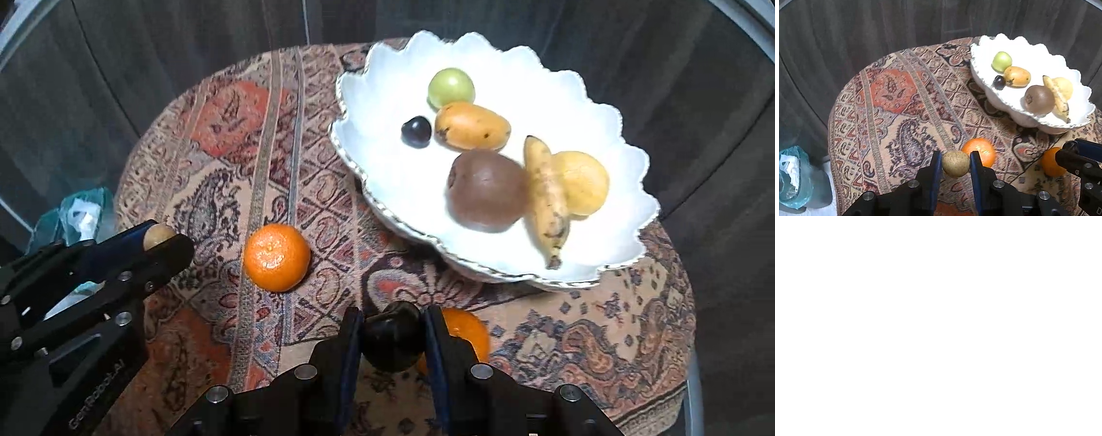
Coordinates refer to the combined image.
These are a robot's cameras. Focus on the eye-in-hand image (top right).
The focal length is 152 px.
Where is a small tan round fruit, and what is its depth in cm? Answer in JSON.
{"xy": [956, 164], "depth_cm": 10.6}
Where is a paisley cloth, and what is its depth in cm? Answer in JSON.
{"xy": [898, 107], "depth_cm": 24.7}
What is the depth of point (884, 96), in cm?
25.8
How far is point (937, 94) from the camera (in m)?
0.273
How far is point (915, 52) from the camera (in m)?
0.359
